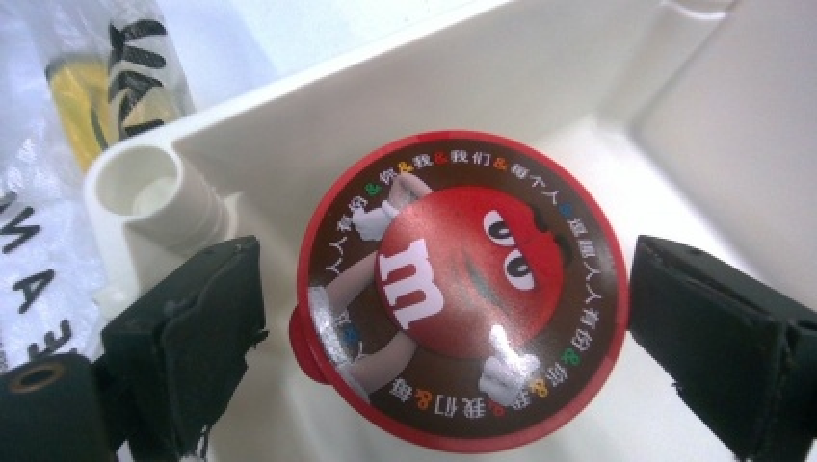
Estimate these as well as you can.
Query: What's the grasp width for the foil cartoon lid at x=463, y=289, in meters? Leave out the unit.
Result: 0.063
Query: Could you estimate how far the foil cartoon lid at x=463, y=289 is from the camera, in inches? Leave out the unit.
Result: 3.0
